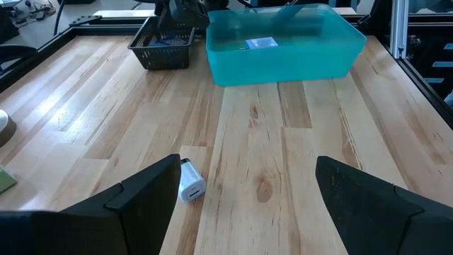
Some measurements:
teleop check: sideways distance from claw to the white plug seen at (192, 183)?
Left: 4.6cm
How far should the fingers shift up or down, in the wrist frame, to be in line with the white plug seen at (192, 183)?
Down: 7.5cm
How far in front of the end effector tip, along its axis, is the white plug seen at (192, 183)?
~10.2cm
